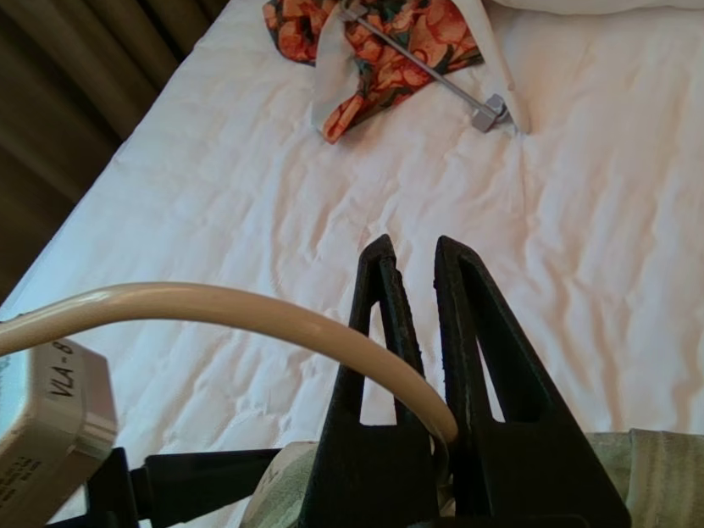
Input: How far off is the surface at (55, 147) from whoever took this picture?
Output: 157.9 centimeters
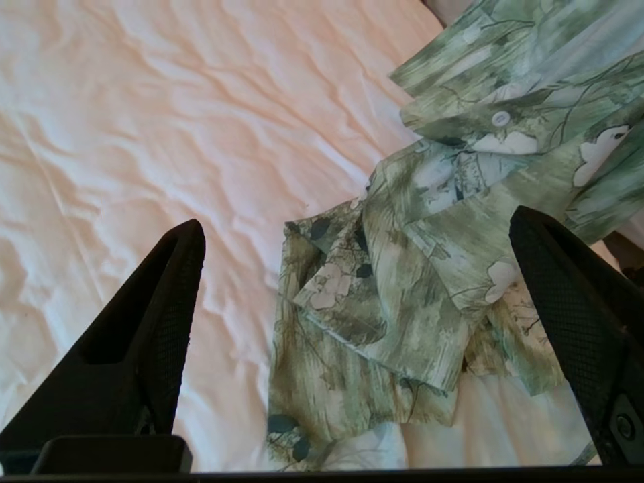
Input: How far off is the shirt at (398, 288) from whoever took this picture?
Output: 39.5 centimeters
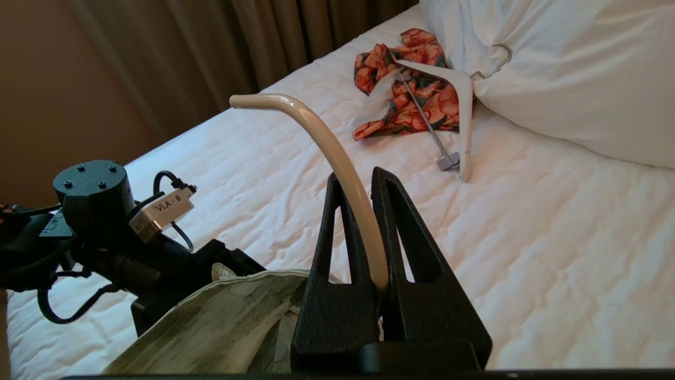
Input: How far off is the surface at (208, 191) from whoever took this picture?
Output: 79.7 centimeters
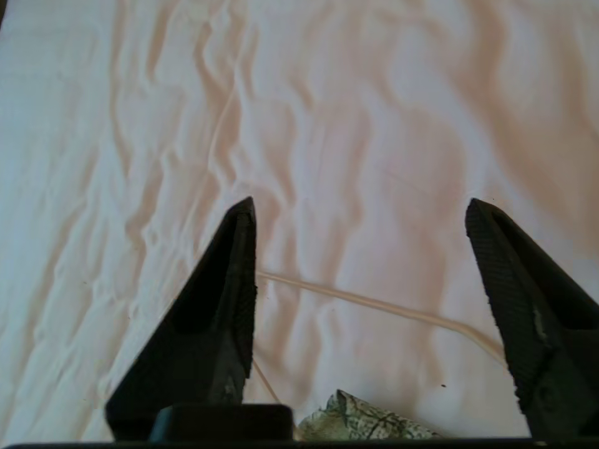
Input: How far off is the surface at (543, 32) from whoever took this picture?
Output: 19.5 centimeters
